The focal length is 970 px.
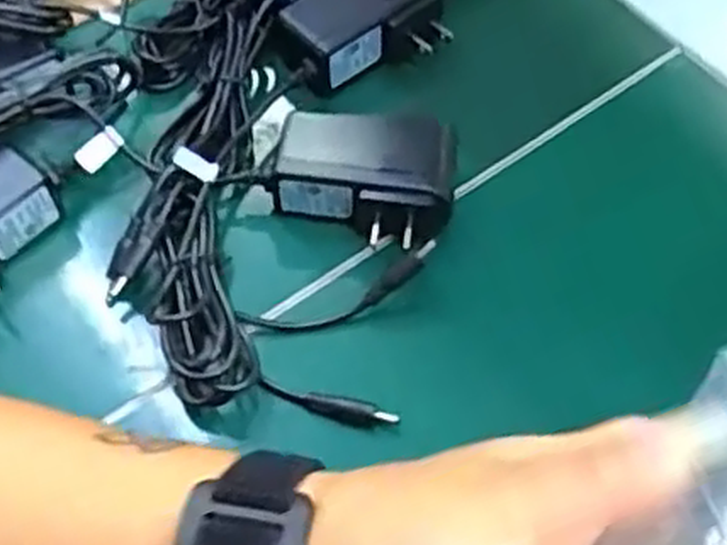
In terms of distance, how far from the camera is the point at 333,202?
0.388 meters

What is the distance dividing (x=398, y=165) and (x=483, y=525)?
185 millimetres

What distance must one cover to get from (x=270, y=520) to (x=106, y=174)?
202mm

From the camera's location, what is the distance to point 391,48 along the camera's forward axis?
43.1 centimetres

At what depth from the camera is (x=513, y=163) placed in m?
0.421

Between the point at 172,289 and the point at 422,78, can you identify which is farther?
the point at 422,78

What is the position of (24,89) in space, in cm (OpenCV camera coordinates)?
(-13.5, -7.3, 38.2)

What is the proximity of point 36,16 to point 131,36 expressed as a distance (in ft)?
0.135

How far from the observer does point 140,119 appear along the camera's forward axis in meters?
0.425

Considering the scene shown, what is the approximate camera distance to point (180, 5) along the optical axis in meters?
0.446

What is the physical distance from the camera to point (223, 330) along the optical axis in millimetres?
349

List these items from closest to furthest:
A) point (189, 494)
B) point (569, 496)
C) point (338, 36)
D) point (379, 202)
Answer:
1. point (569, 496)
2. point (189, 494)
3. point (379, 202)
4. point (338, 36)

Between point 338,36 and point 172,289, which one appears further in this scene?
point 338,36

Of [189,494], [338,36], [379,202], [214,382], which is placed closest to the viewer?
[189,494]

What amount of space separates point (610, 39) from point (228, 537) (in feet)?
1.006

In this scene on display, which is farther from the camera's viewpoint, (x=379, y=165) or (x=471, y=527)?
(x=379, y=165)

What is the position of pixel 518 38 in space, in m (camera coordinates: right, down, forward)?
(0.073, -0.111, 0.458)

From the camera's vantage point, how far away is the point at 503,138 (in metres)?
0.426

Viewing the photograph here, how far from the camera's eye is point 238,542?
0.828 ft

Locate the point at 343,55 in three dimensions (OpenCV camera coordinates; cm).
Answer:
(-0.9, -9.5, 42.2)

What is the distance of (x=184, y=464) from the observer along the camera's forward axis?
10.64 inches

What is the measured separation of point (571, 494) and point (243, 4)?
29.8cm

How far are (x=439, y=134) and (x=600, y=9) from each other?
5.13 inches
